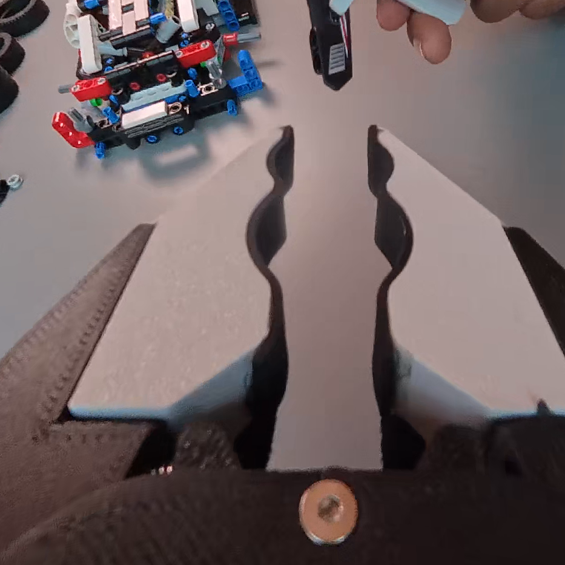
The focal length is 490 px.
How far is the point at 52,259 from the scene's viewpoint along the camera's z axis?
0.868 feet

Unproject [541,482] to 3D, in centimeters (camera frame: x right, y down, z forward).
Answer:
(3.0, 2.2, 6.0)

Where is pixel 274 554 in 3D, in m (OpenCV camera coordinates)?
(0.000, 0.025, 0.054)

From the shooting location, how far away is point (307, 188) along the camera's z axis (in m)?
0.23

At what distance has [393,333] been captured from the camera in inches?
2.98

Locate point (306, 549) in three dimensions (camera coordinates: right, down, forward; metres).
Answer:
(0.003, 0.025, 0.054)

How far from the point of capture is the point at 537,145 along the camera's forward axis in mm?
201

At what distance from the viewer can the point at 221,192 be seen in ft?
0.34

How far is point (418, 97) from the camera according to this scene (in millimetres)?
233

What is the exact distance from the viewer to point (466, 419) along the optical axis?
0.07m

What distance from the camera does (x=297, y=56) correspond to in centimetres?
27.3

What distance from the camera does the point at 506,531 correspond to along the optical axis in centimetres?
5.3
